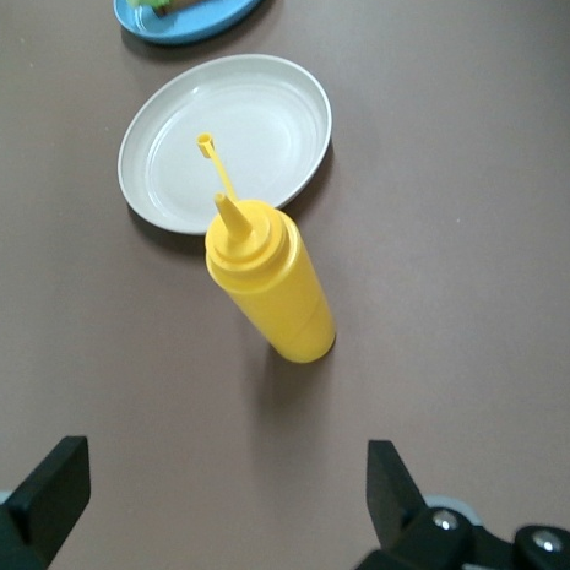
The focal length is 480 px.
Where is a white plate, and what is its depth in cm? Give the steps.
Location: (265, 110)
Edge pixels: (118, 178), (329, 104)
Span in the image = √((329 − 118)² + (178 − 104)²) = 224 px
Real span ≈ 19.9 cm
Distance from the camera = focal length × real span / span in the image = 480 × 19.9 / 224 = 42.6 cm
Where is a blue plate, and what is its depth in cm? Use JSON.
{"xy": [205, 19], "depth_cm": 53.3}
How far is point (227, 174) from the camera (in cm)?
42.3
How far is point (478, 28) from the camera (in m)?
0.433
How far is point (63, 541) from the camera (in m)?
0.131
